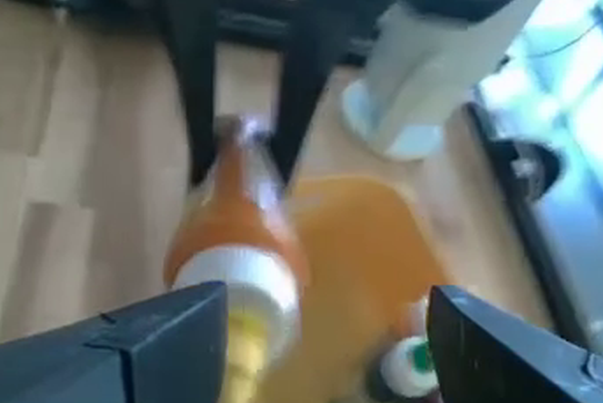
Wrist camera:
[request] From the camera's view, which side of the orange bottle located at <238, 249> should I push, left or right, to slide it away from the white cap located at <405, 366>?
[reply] right
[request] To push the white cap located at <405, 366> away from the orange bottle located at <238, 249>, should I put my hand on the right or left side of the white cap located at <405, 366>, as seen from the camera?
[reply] left
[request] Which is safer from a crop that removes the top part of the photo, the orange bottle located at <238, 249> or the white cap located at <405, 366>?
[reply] the white cap
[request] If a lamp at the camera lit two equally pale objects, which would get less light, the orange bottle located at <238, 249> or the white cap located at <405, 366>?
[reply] the white cap
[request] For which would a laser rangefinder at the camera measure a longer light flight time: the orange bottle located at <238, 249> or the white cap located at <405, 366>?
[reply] the white cap
